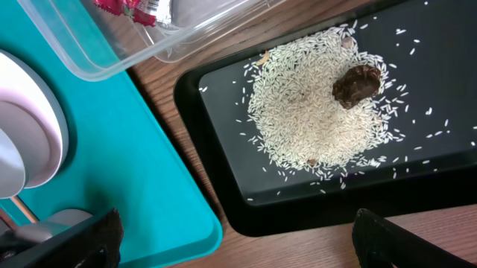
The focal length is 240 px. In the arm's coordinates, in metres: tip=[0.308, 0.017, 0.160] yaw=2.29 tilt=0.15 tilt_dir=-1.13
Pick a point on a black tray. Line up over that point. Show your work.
Black tray: at (436, 71)
Going straight down, the gripper lands at: (260, 106)
Error right in the picture ≈ 0.152 m
Error up in the picture ≈ 0.040 m
Picture right, in the arm's axes = (cos(yaw), sin(yaw)) = (cos(2.29), sin(2.29)) = (-0.659, 0.752)
Picture up, in the arm's axes = (-sin(yaw), cos(yaw)) = (-0.752, -0.659)
Move = error right × picture right + error up × picture up = 0.152 × (-0.659, 0.752) + 0.040 × (-0.752, -0.659) = (-0.130, 0.088) m
Target = tip + move = (0.308, 0.017) + (-0.130, 0.088) = (0.178, 0.105) m
Length of the move = √((-0.130)² + 0.088²) = 0.157 m
Already lined up (within 0.02 m)? 0.157 ≥ 0.02, so no
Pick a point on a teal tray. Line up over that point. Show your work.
Teal tray: at (124, 173)
Going straight down, the gripper lands at: (260, 106)
Error right in the picture ≈ -0.170 m
Error up in the picture ≈ -0.098 m
Picture right, in the arm's axes = (cos(yaw), sin(yaw)) = (cos(2.29), sin(2.29)) = (-0.659, 0.752)
Picture up, in the arm's axes = (-sin(yaw), cos(yaw)) = (-0.752, -0.659)
Move = error right × picture right + error up × picture up = -0.170 × (-0.659, 0.752) + (-0.098) × (-0.752, -0.659) = (0.186, -0.063) m
Target = tip + move = (0.308, 0.017) + (0.186, -0.063) = (0.494, -0.046) m
Length of the move = √(0.186² + (-0.063)²) = 0.196 m
Already lined up (within 0.02 m)? 0.196 ≥ 0.02, so no
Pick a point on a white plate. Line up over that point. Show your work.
White plate: at (25, 91)
Going straight down, the gripper lands at: (260, 106)
Error right in the picture ≈ -0.269 m
Error up in the picture ≈ 0.007 m
Picture right, in the arm's axes = (cos(yaw), sin(yaw)) = (cos(2.29), sin(2.29)) = (-0.659, 0.752)
Picture up, in the arm's axes = (-sin(yaw), cos(yaw)) = (-0.752, -0.659)
Move = error right × picture right + error up × picture up = -0.269 × (-0.659, 0.752) + 0.007 × (-0.752, -0.659) = (0.172, -0.207) m
Target = tip + move = (0.308, 0.017) + (0.172, -0.207) = (0.480, -0.190) m
Length of the move = √(0.172² + (-0.207)²) = 0.269 m
Already lined up (within 0.02 m)? 0.269 ≥ 0.02, so no
